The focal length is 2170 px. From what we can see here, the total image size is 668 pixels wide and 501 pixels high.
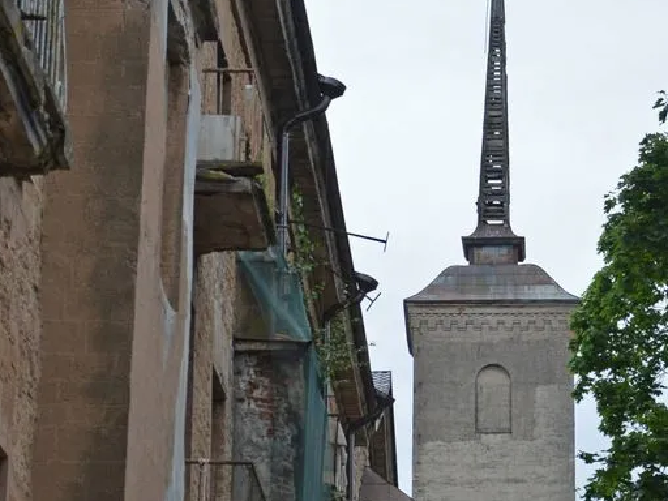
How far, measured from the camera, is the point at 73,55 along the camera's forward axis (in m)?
14.4

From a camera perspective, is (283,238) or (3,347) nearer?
(3,347)

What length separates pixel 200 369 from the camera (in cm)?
1929

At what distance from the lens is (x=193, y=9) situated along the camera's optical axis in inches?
680

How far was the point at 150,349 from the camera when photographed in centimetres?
1476

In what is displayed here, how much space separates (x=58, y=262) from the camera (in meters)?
13.9

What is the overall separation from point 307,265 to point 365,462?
13.9 m

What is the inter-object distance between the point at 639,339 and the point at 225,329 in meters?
5.17

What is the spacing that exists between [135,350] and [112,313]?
0.96 ft

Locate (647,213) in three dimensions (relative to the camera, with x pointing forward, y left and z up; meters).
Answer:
(22.36, -3.25, 0.39)

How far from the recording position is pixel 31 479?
13301 millimetres

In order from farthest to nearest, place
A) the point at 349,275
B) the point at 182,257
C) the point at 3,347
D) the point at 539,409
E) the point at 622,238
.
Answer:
the point at 539,409, the point at 349,275, the point at 622,238, the point at 182,257, the point at 3,347

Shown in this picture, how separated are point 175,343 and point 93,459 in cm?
251

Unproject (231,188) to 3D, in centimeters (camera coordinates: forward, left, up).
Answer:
(1747, 82, 50)

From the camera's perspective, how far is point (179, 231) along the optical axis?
1628 centimetres

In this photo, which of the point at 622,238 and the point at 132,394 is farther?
the point at 622,238

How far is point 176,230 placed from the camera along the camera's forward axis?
1626 cm

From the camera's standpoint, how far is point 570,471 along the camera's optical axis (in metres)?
71.9

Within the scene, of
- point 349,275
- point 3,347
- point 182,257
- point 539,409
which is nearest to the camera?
point 3,347

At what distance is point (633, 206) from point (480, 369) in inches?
2030

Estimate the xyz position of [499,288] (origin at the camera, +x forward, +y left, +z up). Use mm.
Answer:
(75535, -5746, -1344)

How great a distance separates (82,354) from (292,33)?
10188 millimetres

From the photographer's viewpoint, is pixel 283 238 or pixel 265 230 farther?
pixel 283 238
